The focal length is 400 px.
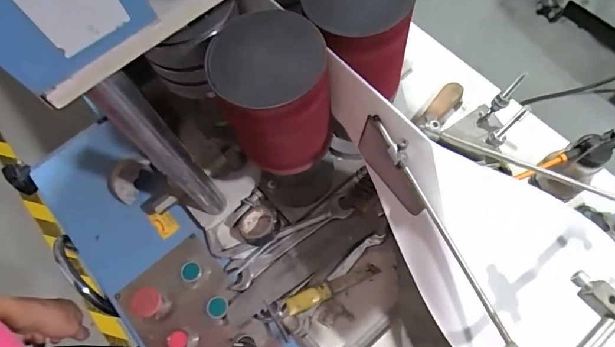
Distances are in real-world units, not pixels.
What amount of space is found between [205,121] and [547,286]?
488 millimetres

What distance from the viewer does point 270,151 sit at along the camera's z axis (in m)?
0.415

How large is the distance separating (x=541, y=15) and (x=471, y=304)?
1651mm

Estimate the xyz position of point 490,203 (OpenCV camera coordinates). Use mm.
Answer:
(174, 28, 372)

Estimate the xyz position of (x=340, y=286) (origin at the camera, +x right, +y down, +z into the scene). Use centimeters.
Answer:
(4.7, 15.5, 54.3)

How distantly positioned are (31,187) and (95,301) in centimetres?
21.6

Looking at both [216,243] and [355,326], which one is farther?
[216,243]

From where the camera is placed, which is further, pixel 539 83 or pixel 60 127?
pixel 60 127

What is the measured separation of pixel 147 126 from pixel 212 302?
0.900 ft

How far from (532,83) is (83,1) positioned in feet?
4.598

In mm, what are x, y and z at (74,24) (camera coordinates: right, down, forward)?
(-148, -94, 264)

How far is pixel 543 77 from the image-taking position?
4.284 ft

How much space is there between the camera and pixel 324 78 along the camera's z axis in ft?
1.159

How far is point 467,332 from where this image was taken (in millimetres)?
348

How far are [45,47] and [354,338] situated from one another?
449mm

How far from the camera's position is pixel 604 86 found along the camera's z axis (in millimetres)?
1474

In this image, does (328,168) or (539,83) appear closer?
(328,168)

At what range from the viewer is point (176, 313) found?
56.2cm

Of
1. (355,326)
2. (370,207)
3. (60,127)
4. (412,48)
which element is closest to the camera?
(355,326)

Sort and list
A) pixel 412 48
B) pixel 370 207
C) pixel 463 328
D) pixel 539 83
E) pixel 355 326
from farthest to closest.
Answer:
pixel 539 83, pixel 412 48, pixel 370 207, pixel 355 326, pixel 463 328

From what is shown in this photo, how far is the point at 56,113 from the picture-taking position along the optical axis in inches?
61.82

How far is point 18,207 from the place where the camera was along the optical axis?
1.454 m

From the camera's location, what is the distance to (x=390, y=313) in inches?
20.37
